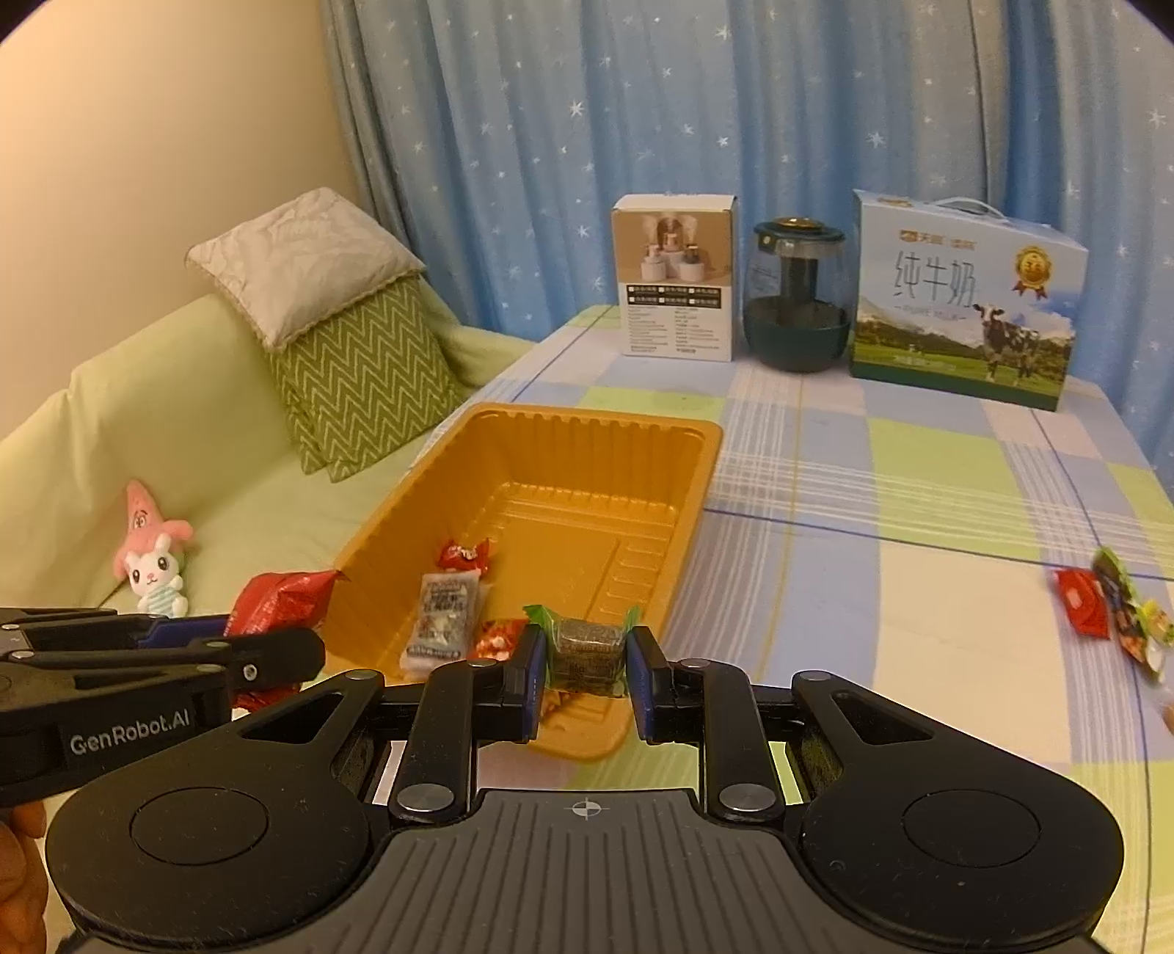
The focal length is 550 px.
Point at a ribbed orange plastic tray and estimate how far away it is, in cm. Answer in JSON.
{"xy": [585, 505], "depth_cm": 44.1}
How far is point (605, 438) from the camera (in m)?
0.424
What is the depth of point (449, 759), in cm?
6.5
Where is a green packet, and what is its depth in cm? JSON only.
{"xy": [585, 660], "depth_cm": 13.6}
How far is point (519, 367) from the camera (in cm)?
65.5
